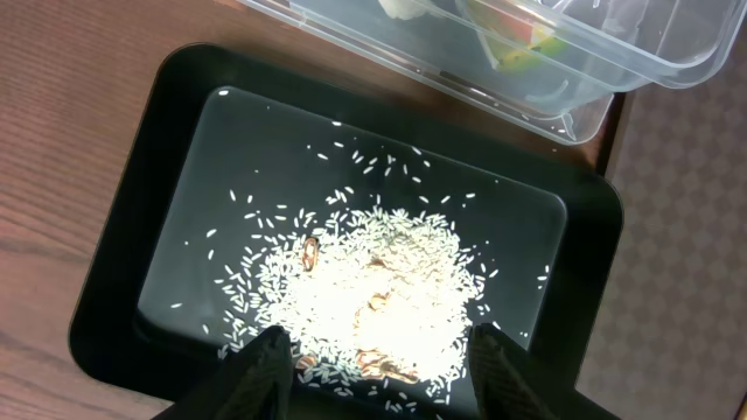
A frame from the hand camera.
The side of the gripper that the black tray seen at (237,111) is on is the left.
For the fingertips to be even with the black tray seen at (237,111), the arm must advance 6.7 inches.
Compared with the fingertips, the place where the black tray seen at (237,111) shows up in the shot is higher.
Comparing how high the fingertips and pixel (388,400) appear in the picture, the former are higher.
